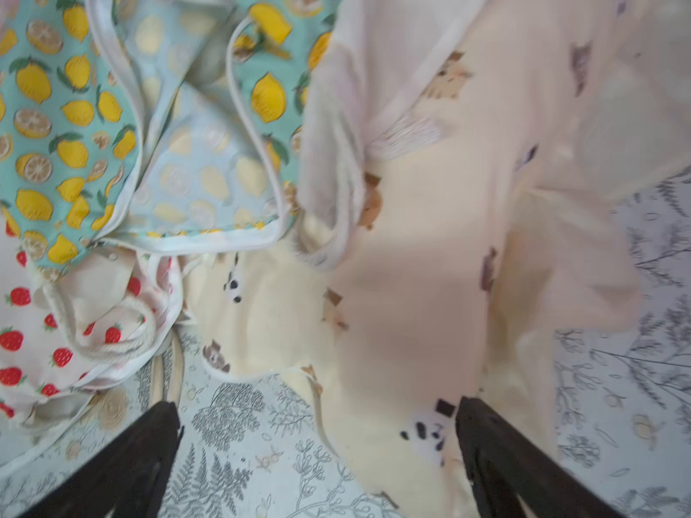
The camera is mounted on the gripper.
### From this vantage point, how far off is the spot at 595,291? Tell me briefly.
About 0.162 meters from the camera.

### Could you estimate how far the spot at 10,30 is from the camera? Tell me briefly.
Somewhere near 0.190 meters.

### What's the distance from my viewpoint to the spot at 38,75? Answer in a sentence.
I'd say 0.198 meters.

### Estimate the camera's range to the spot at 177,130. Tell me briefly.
Somewhere near 0.185 meters.

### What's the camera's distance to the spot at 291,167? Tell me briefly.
Estimated at 0.154 meters.

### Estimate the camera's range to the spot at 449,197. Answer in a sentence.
That's 0.156 meters.

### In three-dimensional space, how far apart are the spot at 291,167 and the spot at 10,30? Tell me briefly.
Straight line: 0.250 meters.

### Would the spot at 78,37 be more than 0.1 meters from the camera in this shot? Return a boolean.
true

